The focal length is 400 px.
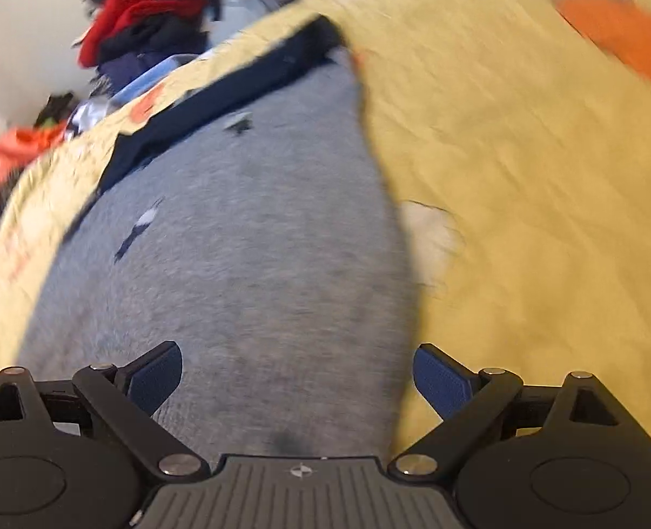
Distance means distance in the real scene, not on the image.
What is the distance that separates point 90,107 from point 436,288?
1102 mm

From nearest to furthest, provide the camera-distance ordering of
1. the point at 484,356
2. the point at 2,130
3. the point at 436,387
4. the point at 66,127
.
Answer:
the point at 436,387, the point at 484,356, the point at 66,127, the point at 2,130

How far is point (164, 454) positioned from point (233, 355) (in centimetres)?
14.5

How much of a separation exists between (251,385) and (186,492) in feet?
0.447

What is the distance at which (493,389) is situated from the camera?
8.2 cm

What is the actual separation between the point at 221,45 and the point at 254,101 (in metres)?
0.400

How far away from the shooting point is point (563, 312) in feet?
0.458

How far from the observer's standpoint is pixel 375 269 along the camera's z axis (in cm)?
19.3

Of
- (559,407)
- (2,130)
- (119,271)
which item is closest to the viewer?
(559,407)

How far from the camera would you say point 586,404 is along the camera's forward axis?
0.077 meters

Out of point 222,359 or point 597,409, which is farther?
point 222,359

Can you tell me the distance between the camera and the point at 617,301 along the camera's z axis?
0.129 metres

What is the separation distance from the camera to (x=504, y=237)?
174mm

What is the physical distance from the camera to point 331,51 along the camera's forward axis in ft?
1.219

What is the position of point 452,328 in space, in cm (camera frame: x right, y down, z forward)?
(5.3, 2.7, 16.0)

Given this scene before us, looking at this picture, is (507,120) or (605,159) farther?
(507,120)

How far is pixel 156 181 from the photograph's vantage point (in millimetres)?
402

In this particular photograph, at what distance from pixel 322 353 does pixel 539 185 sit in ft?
0.444

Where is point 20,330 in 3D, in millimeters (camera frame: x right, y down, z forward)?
(-359, 83, 373)

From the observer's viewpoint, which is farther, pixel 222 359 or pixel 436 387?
pixel 222 359

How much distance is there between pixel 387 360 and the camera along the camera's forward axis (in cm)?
16.2

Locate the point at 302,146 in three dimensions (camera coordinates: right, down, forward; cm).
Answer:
(-1.7, -8.9, 29.6)
